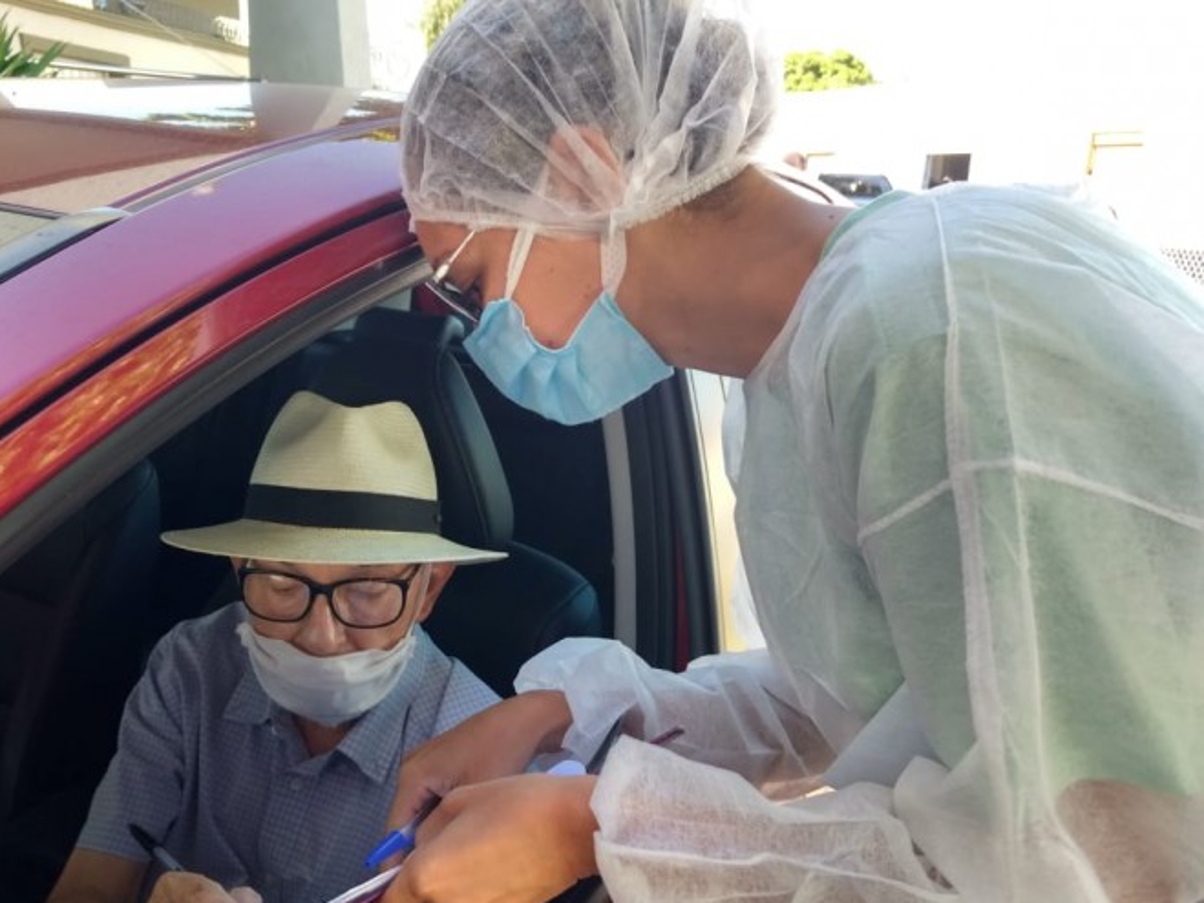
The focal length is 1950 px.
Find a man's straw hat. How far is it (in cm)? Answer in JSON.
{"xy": [338, 490], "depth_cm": 155.1}
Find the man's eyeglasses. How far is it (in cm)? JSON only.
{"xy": [337, 594], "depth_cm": 153.3}
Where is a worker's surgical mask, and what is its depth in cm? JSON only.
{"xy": [574, 364], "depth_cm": 135.5}
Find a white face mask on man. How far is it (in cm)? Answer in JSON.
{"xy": [326, 677], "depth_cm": 152.5}
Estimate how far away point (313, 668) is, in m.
1.523
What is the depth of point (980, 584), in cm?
102.2
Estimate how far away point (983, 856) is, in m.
1.054
